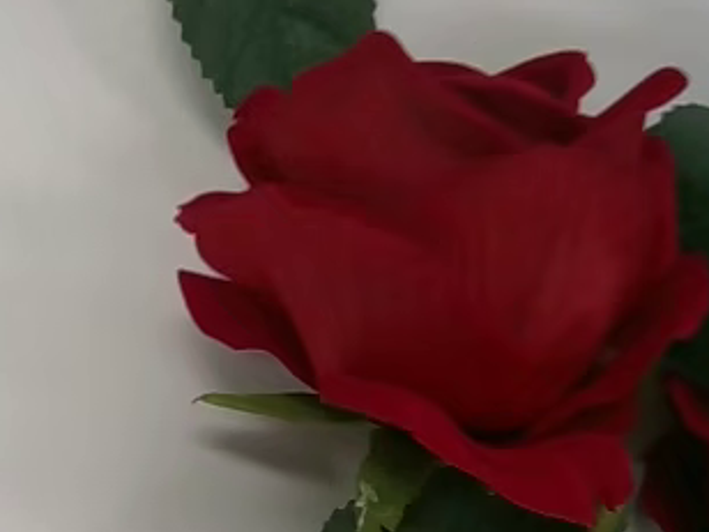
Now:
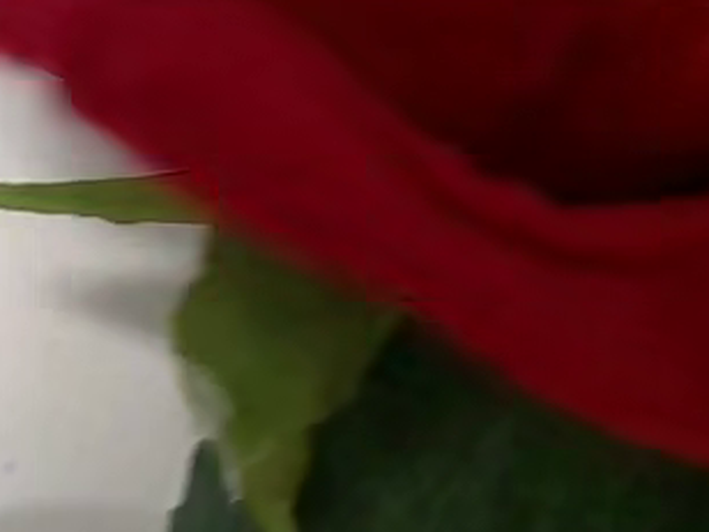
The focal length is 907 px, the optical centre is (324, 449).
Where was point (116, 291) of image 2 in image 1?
[230, 437]
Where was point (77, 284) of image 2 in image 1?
[210, 432]
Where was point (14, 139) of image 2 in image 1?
[186, 359]
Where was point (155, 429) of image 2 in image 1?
[243, 507]
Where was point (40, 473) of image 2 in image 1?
[180, 528]
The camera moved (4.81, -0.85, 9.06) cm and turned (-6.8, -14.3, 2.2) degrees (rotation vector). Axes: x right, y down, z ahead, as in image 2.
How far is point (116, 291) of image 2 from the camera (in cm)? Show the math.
Same point in image 1: (230, 437)
Lens distortion: small
Without the rotation = (230, 437) rotated by (6.8, 14.3, -2.2) degrees = (456, 327)
Disparity in x = 456 - 116 = 340 px
Pixels from centre = 456 - 324 = 132 px
Depth = (focal length · move right - pixels from centre · move ahead) / disparity = (907 · 4.81 - 132 · 9.06) / 340 = (4362.67 - 1195.92) / 340 = 3166.75 / 340 = 9.3 cm
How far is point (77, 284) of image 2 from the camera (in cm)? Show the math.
Same point in image 1: (210, 432)
Lens distortion: small
Without the rotation = (210, 432) rotated by (6.8, 14.3, -2.2) degrees = (435, 323)
Disparity in x = 435 - 77 = 358 px
Pixels from centre = 435 - 324 = 111 px
Depth = (focal length · move right - pixels from centre · move ahead) / disparity = (907 · 4.81 - 111 · 9.06) / 358 = (4362.67 - 1005.66) / 358 = 3357.01 / 358 = 9.4 cm
